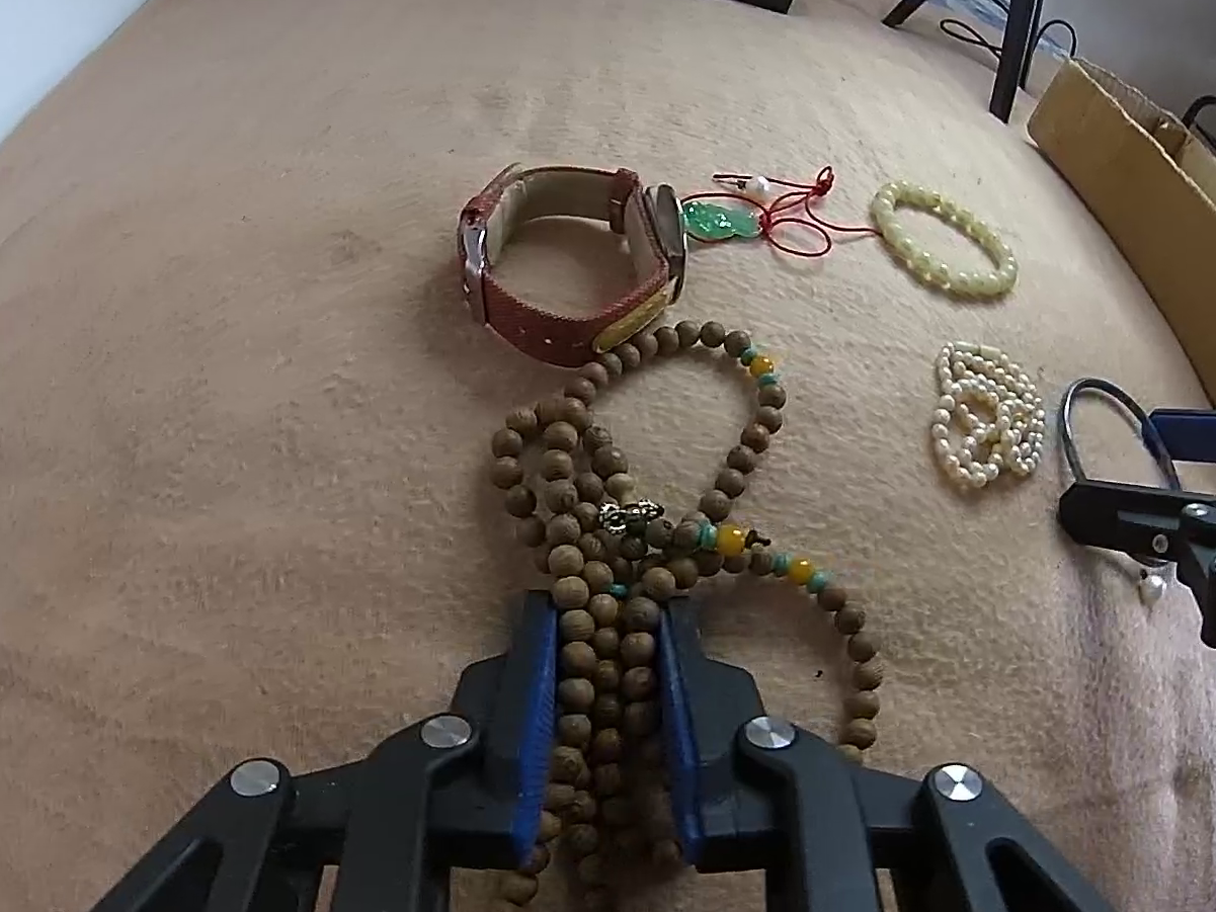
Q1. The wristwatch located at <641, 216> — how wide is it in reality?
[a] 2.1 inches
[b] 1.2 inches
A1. a

